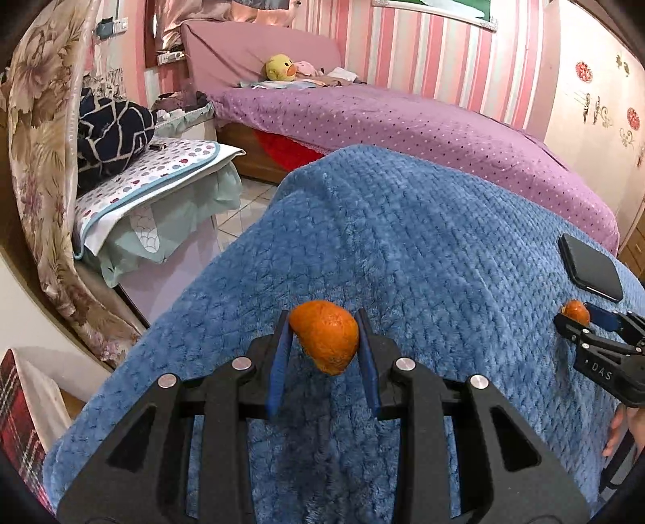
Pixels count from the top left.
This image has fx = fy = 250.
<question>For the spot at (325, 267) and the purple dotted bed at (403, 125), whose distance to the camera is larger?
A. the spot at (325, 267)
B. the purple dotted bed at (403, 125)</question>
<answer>B</answer>
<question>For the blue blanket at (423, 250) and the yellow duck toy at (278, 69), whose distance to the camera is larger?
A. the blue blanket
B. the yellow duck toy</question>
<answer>B</answer>
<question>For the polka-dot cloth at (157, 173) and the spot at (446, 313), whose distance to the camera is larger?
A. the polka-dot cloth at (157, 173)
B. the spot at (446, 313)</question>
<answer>A</answer>
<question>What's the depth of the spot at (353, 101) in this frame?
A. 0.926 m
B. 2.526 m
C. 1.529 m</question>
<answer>A</answer>
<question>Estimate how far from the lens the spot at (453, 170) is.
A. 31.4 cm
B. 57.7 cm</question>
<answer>A</answer>
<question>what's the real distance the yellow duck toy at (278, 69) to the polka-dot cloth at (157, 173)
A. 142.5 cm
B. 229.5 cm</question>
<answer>A</answer>
